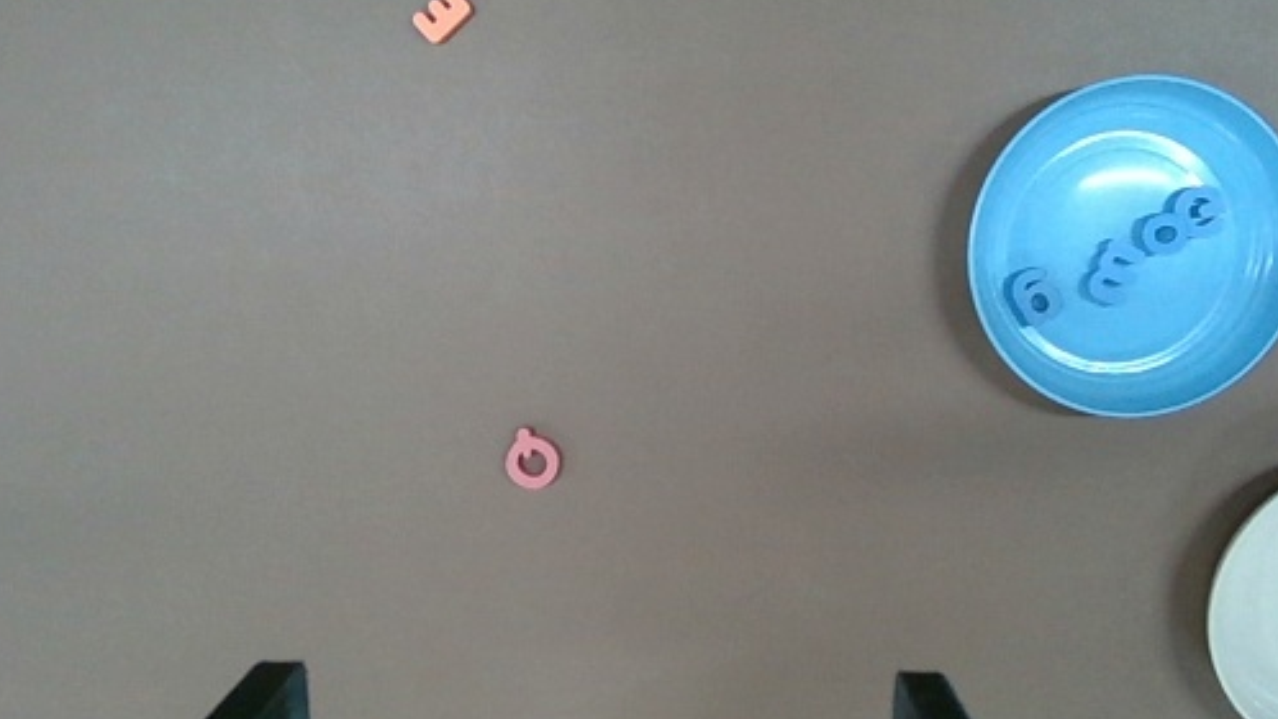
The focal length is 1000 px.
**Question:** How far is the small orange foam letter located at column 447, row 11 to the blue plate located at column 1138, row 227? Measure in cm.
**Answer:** 42.7 centimeters

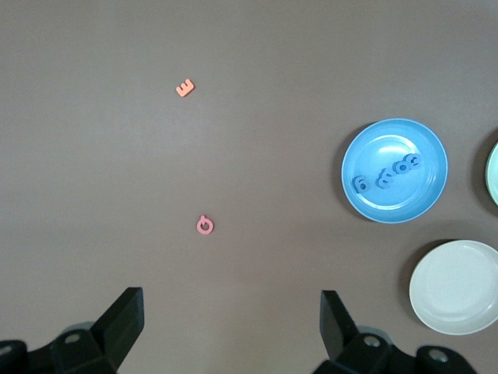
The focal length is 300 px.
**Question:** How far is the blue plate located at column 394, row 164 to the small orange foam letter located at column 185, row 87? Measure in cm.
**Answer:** 43.3 centimeters

